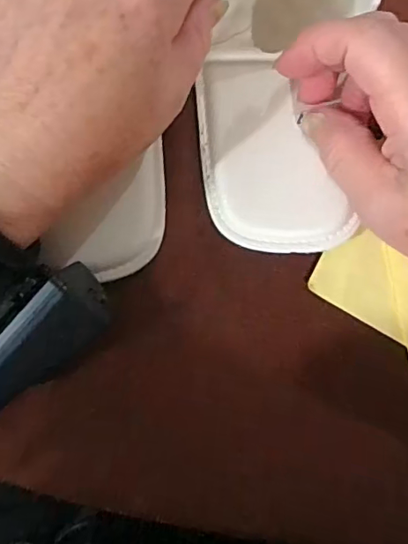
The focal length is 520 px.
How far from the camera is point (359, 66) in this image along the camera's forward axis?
19.4cm

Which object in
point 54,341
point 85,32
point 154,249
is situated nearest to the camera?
point 85,32

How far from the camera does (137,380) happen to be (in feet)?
0.798

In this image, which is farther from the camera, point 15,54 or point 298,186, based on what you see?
point 298,186

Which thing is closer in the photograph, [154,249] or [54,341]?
[54,341]

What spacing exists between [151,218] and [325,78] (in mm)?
100

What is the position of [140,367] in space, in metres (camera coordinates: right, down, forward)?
(-0.030, 0.043, 0.243)

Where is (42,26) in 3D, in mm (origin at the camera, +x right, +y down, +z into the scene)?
(-56, -85, 166)

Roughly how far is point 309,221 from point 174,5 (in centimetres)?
11.7

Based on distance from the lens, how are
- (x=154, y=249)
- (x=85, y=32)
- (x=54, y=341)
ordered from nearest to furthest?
1. (x=85, y=32)
2. (x=54, y=341)
3. (x=154, y=249)

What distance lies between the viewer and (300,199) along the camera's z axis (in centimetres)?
24.4

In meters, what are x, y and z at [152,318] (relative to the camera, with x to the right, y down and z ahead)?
(-0.025, 0.021, 0.243)

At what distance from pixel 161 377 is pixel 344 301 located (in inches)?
3.64

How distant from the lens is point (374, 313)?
25.7 cm

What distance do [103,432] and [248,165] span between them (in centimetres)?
13.8

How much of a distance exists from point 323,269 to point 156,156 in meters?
0.095

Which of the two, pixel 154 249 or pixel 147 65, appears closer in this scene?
pixel 147 65

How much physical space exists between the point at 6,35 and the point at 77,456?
0.180 meters

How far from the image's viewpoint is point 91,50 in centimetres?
16.4

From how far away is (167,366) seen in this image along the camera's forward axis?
0.246m

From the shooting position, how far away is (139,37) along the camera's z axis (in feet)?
0.542

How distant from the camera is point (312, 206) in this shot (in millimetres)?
244

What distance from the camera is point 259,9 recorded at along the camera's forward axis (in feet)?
0.798
